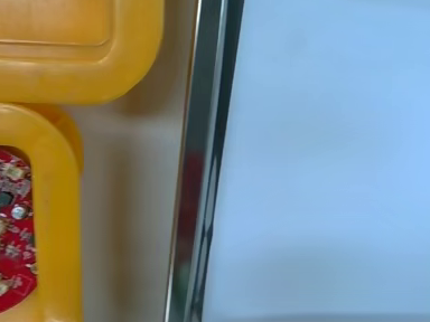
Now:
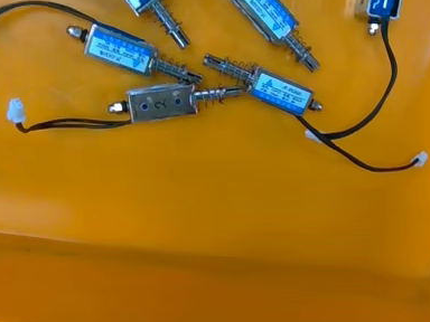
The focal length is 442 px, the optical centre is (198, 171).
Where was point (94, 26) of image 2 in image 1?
out of view
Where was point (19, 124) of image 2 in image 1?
out of view
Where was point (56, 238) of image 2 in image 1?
out of view
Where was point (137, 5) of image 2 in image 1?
out of view
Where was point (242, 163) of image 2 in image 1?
out of view
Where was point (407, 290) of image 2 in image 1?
[57, 47]
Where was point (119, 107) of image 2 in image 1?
out of view
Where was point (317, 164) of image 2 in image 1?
out of view
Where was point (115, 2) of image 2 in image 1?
out of view
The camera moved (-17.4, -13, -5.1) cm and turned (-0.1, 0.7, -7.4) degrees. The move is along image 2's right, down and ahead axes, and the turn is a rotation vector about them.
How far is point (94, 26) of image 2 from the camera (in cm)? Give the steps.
Match in image 1: out of view, so can't triangulate
Depth by eye ≈ 18.4 cm
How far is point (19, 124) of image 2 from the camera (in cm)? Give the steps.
Match in image 1: out of view, so can't triangulate
Depth by eye ≈ 20.6 cm
